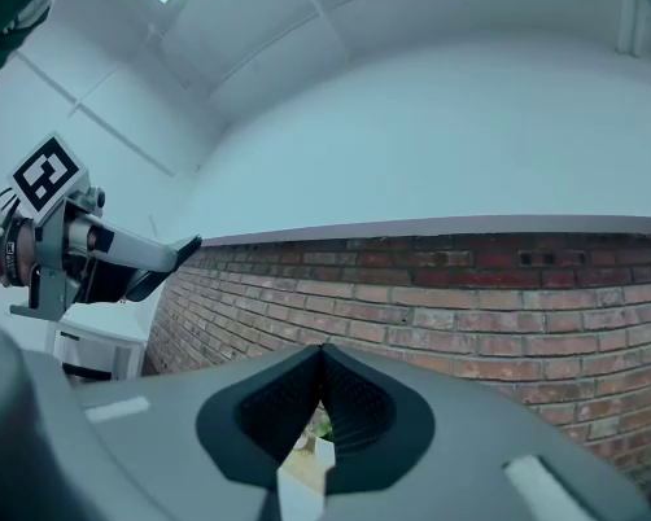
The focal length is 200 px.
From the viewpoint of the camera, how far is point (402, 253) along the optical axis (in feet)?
1.955

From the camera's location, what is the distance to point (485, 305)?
0.428m

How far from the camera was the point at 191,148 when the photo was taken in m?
1.738

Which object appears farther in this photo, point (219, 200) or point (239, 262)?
point (219, 200)

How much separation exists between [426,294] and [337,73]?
1650 mm

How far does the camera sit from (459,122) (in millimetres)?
500

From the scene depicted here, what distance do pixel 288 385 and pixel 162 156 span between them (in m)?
2.436

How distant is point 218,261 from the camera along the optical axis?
3.661 feet

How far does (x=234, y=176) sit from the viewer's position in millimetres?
1165

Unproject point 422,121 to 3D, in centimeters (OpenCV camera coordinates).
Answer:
(35.4, -50.4, 57.8)

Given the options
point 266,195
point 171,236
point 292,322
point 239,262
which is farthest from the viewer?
point 171,236

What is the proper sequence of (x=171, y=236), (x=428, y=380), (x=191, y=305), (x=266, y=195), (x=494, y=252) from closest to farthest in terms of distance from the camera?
(x=428, y=380) → (x=494, y=252) → (x=266, y=195) → (x=191, y=305) → (x=171, y=236)

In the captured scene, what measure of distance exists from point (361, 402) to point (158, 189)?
2313 millimetres

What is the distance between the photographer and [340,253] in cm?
70.9

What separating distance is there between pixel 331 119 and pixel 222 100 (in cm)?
187.3

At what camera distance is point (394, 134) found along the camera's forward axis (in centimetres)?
61.7

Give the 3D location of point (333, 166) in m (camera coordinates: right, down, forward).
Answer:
(0.033, -0.359, 0.702)

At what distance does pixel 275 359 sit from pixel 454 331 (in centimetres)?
52.5

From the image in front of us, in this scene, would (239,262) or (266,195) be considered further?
(239,262)

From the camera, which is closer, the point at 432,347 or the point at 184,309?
the point at 432,347

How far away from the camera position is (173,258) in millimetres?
155

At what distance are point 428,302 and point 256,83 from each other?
93.73 inches

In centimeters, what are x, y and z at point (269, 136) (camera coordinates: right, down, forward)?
(-37.9, -83.1, 115.4)
